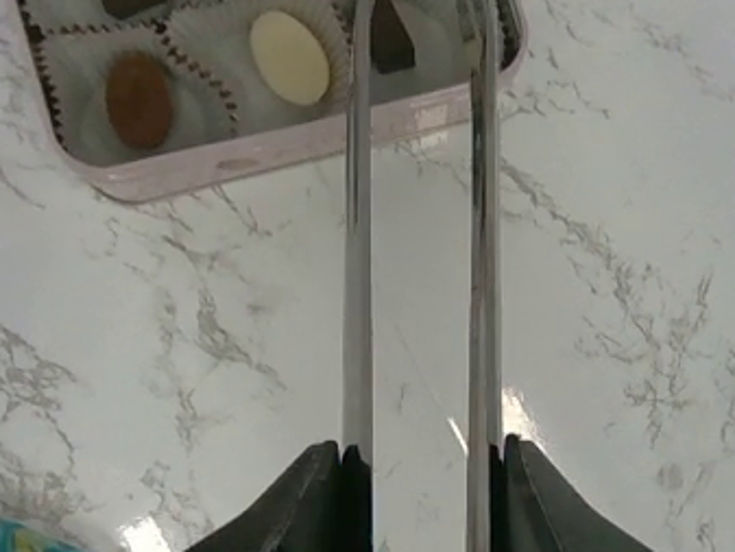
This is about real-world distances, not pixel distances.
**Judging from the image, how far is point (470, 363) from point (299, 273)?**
8.4 cm

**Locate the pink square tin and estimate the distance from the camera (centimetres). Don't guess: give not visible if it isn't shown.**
(264, 158), 35.1 cm

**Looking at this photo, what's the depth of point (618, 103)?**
39.2 cm

